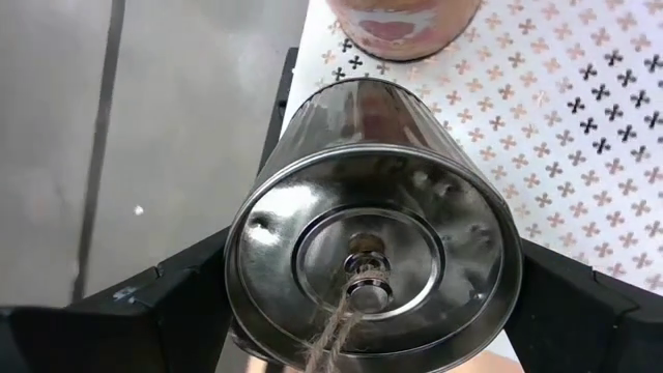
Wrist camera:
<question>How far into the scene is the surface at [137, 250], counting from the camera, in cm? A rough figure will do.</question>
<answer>28 cm</answer>
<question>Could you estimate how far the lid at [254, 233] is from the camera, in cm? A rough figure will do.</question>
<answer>8 cm</answer>
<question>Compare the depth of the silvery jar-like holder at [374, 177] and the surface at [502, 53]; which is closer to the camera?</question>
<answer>the silvery jar-like holder at [374, 177]</answer>
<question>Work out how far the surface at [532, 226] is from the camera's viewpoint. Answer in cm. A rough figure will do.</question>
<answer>18 cm</answer>
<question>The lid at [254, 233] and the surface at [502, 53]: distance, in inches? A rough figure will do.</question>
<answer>7 in</answer>
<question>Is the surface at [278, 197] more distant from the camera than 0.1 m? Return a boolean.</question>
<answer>false</answer>
